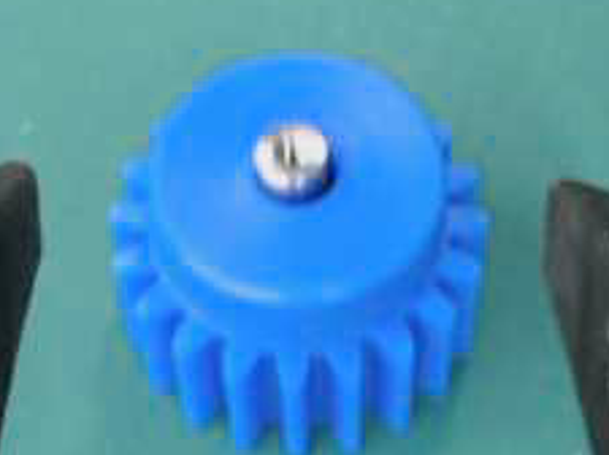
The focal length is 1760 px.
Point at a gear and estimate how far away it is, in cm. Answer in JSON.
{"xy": [301, 223], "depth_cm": 28.2}
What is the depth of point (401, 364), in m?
0.29
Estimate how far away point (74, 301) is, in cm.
32.4
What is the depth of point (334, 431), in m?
0.30
